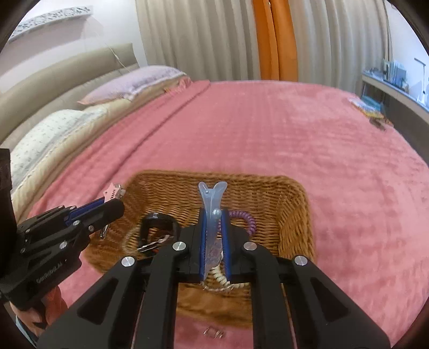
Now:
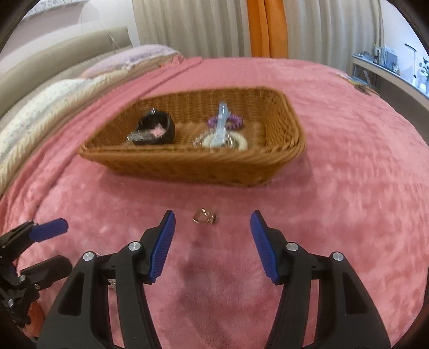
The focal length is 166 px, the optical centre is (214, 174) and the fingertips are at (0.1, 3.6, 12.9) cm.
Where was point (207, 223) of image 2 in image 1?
[215, 337]
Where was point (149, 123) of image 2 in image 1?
[152, 227]
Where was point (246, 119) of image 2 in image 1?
[260, 216]
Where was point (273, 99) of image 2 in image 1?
[291, 194]
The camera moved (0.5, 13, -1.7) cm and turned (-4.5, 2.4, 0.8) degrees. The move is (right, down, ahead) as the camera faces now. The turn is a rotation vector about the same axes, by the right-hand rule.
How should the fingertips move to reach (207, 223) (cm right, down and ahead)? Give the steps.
Match in image 1: (215, 337)
Lens distortion: too large to triangulate
Depth by eye ≈ 15.0 cm
Right of the camera = (x - centre x) · depth / focal length = (207 - 214) · 15.0 / 166 = -0.6 cm
Down from the camera = (y - centre y) · depth / focal length = (223 - 174) · 15.0 / 166 = 4.4 cm
Offset = (right, down, depth) - fingertips = (-0.6, 4.4, 15.0) - (0.1, 3.6, 12.9) = (-0.7, 0.8, 2.1) cm
Between the fingers? no
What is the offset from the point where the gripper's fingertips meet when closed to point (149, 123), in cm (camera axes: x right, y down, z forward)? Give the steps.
Match in image 1: (152, 227)
Lens distortion: too large to triangulate
Depth by eye ≈ 22.6 cm
Right of the camera ≈ -9.7 cm
Down from the camera ≈ -7.6 cm
Offset = (right, down, depth) - fingertips = (-9.7, -7.6, 22.6) - (0.1, 3.6, 12.9) = (-9.8, -11.2, 9.7) cm
Between the fingers? no
